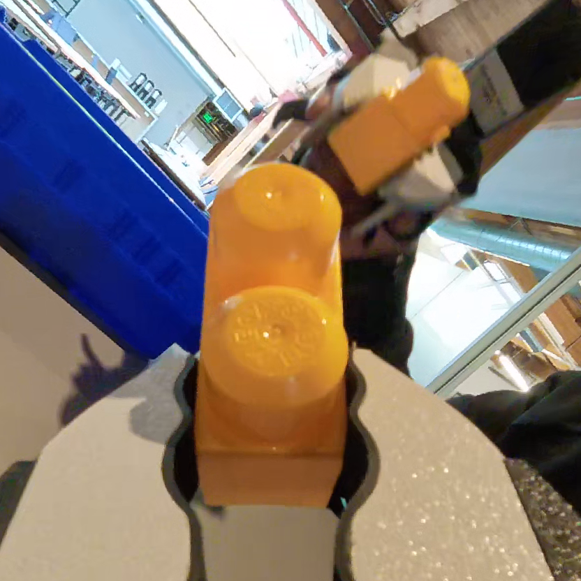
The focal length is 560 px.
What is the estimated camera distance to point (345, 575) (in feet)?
0.226

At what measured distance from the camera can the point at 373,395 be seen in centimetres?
11.1

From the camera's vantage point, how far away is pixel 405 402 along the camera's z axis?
0.356ft

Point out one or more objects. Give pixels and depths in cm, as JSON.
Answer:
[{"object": "yellow two-stud block", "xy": [271, 355], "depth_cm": 9.6}]

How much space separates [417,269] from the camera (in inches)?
185.02

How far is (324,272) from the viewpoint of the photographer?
12.2cm

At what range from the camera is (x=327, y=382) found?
10.0 centimetres

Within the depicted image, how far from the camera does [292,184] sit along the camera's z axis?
0.397ft

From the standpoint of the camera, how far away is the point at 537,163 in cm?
448.6
